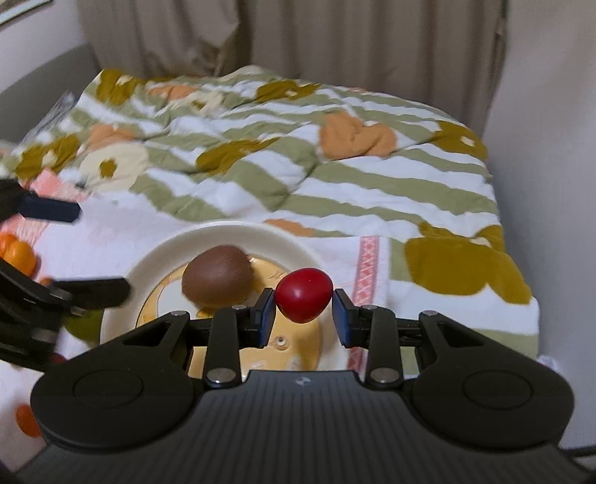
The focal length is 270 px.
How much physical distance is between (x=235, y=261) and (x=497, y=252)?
1.314ft

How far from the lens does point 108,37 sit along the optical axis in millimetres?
1011

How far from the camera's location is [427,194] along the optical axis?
590 mm

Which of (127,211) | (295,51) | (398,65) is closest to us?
(127,211)

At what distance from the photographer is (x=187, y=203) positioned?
534mm

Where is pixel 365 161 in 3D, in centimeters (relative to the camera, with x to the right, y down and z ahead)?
(16.5, -17.3, 68.9)

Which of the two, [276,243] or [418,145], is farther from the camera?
[418,145]

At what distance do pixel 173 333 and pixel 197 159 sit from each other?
67.7 centimetres

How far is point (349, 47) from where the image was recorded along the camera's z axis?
3.313 feet

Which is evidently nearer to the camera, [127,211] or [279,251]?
[279,251]

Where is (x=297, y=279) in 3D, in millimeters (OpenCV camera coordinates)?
(-2, 26, 139)

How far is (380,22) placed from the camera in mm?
876

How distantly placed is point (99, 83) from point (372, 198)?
3.971 feet

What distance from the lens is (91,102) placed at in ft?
2.782

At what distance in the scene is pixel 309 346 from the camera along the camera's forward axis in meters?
0.202

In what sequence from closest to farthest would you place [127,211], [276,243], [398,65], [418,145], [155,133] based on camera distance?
[276,243], [127,211], [418,145], [155,133], [398,65]

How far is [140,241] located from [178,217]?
0.245m

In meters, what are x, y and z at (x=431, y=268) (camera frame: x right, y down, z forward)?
(0.192, 0.059, 0.378)

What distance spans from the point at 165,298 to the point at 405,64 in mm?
1242

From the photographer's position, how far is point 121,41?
3.422 feet

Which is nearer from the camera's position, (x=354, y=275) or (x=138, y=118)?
(x=354, y=275)

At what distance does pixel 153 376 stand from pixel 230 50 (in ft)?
4.377

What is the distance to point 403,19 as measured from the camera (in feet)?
2.750
